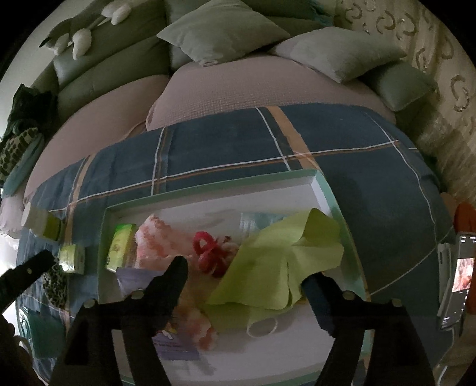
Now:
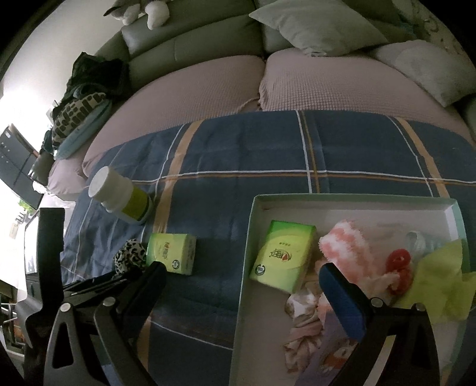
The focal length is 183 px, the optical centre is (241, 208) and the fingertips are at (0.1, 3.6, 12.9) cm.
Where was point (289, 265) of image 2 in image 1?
[119, 254]
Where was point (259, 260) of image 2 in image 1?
[108, 254]
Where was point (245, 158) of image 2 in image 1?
[113, 180]
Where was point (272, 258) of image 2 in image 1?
[112, 251]
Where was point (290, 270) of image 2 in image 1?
[119, 258]
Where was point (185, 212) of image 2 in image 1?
[79, 229]
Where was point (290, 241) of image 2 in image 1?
[120, 237]
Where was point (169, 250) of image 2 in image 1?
[68, 257]
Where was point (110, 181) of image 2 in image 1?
[32, 214]
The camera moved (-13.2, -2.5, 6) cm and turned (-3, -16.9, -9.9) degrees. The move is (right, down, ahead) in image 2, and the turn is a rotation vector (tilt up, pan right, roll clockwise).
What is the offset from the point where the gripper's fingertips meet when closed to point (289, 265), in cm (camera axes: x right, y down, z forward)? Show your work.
In image 1: (119, 254)
Lens distortion: too large to triangulate
Estimated depth ≈ 14.7 cm
Right of the camera ≈ 4.1 cm
Down from the camera ≈ 4.8 cm
Offset = (right, down, depth) - fingertips = (4.1, 4.8, 14.7) - (0.1, 3.6, 12.9) = (4.0, 1.2, 1.8) cm
Between the fingers? maybe
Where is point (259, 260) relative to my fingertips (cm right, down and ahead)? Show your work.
In image 1: (108, 254)
Lens distortion: too large to triangulate
Estimated depth ≈ 16.3 cm
Right of the camera = (x - centre x) × depth / focal length = (259 - 241) × 16.3 / 183 = 1.6 cm
Down from the camera = (y - centre y) × depth / focal length = (260 - 208) × 16.3 / 183 = 4.6 cm
Offset = (right, down, depth) - fingertips = (1.6, 4.6, 16.3) - (0.1, 3.6, 12.9) = (1.5, 1.0, 3.4) cm
Between the fingers? no
